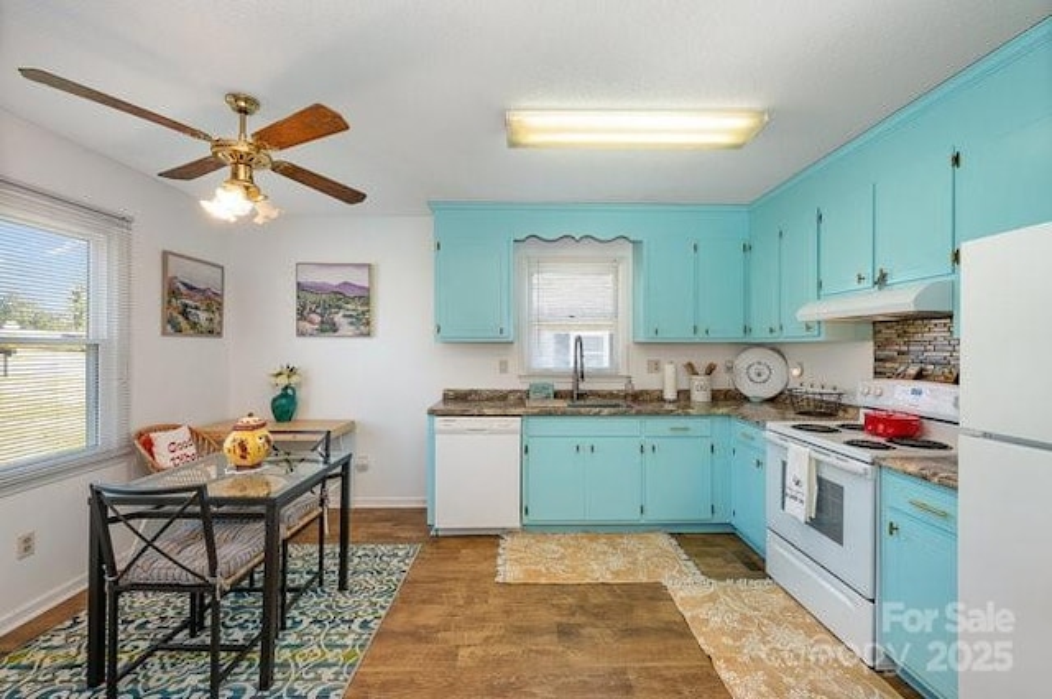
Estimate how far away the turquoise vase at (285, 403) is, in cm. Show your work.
Opposite edges: (285, 385), (285, 422)
Physical size ≈ 29.8 cm
Apparent size = 422 - 385 = 37 px
Focal length ≈ 470 px
Distance from the camera = focal length * physical size / apparent size = 470 * 29.8 / 37 = 378.5 cm
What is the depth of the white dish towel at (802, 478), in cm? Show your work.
Opposite edges: (802, 446), (799, 521)
Physical size ≈ 37.6 cm
Apparent size = sqrt((802 - 799)^2 + (521 - 446)^2) = 75 px
Distance from the camera = focal length * physical size / apparent size = 470 * 37.6 / 75 = 235.6 cm
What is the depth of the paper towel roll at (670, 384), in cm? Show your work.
Opposite edges: (669, 361), (670, 402)
Physical size ≈ 32.6 cm
Apparent size = sqrt((670 - 669)^2 + (402 - 361)^2) = 41 px
Distance from the camera = focal length * physical size / apparent size = 470 * 32.6 / 41 = 373.7 cm
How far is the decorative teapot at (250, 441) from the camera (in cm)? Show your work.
Opposite edges: (248, 413), (247, 469)
Physical size ≈ 25.9 cm
Apparent size = sqrt((248 - 247)^2 + (469 - 413)^2) = 56 px
Distance from the camera = focal length * physical size / apparent size = 470 * 25.9 / 56 = 217.4 cm
